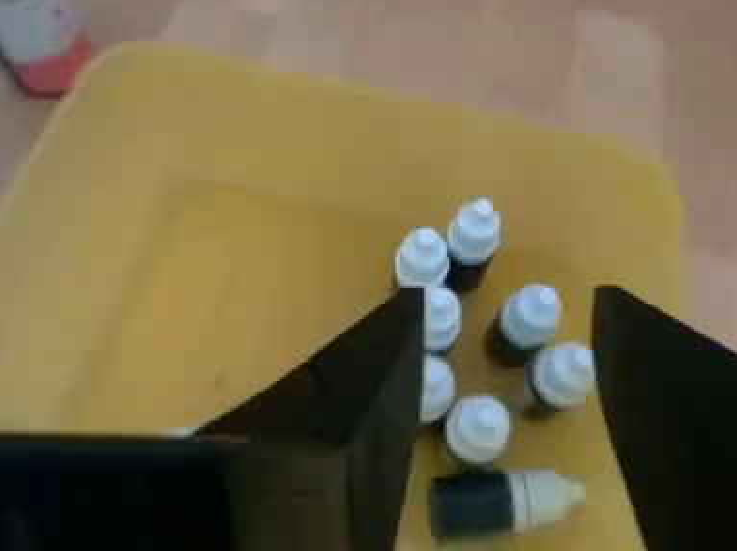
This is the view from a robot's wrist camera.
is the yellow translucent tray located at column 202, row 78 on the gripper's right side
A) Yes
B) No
B)
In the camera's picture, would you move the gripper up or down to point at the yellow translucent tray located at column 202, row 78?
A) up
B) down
A)
